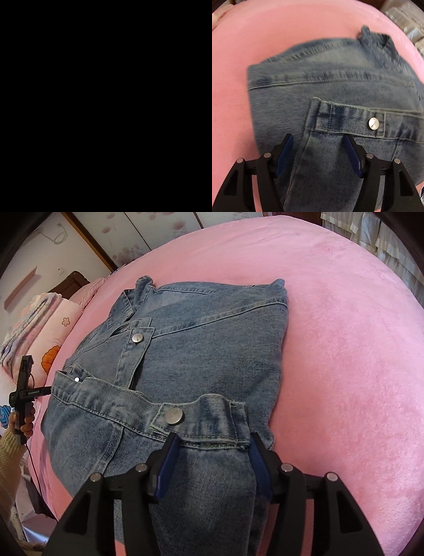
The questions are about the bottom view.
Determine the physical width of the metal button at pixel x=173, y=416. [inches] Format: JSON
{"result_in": 0.7}

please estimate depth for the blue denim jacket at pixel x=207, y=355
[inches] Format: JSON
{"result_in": 6.2}

